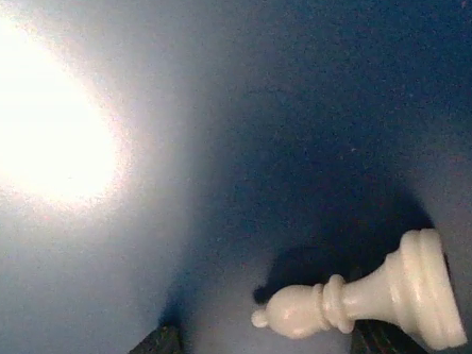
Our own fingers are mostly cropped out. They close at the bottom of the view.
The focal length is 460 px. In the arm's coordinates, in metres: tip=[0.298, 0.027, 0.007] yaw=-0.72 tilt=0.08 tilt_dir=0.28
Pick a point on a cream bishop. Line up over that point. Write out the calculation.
Cream bishop: at (369, 299)
Spot straight below the gripper: (278, 351)
Error right in the image ≈ 0.016 m
Error up in the image ≈ 0.018 m
Image right, in the arm's axes = (cos(yaw), sin(yaw)) = (cos(-0.72), sin(-0.72)) = (0.752, -0.659)
Image up, in the arm's axes = (-sin(yaw), cos(yaw)) = (0.659, 0.752)
Move = error right · image right + error up · image up = 0.016 · (0.752, -0.659) + 0.018 · (0.659, 0.752) = (0.024, 0.003) m
Goal = tip + move = (0.298, 0.027) + (0.024, 0.003) = (0.322, 0.030) m
Length of the move = √(0.024² + 0.003²) = 0.024 m
Lined up before the move (within 0.02 m)? 0.024 ≥ 0.02, so no
